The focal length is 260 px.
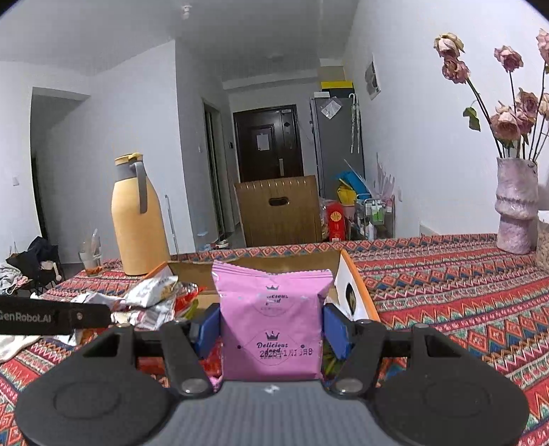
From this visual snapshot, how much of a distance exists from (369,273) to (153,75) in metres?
3.177

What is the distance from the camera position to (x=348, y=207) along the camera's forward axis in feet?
8.030

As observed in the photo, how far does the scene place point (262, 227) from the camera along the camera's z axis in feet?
3.994

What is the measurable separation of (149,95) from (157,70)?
336 mm

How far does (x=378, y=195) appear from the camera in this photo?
2.393 metres

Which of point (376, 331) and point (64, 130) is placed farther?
point (64, 130)

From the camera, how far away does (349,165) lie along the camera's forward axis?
2976 mm

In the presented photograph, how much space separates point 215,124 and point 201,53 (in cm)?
122.9

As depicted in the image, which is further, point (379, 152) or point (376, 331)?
point (379, 152)

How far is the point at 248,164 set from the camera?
16.106ft

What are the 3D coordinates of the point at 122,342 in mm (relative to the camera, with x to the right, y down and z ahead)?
(-49, 37, 68)

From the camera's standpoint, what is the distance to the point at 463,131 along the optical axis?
0.854m

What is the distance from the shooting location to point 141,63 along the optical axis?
2.483 m

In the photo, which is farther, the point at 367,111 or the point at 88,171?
the point at 88,171

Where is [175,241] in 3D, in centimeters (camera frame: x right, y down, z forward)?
(-115.2, 19.7, 290.3)

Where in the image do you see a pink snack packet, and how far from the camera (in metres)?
(272,324), 0.119 metres

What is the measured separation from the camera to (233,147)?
4.711 meters

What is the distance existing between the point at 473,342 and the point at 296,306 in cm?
28.3
